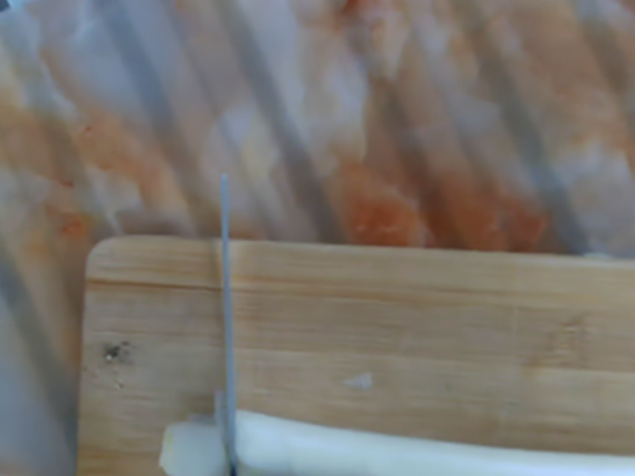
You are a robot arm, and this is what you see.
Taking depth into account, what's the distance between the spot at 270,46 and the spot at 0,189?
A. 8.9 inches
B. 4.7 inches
B
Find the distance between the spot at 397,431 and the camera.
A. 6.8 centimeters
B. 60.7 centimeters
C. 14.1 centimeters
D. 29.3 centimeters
D
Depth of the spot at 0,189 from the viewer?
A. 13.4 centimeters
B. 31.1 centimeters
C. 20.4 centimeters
B
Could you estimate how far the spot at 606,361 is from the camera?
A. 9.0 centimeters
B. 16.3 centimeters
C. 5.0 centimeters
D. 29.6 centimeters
D
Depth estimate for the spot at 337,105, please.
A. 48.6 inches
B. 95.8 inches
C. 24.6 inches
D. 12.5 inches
D
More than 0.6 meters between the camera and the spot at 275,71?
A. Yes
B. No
B
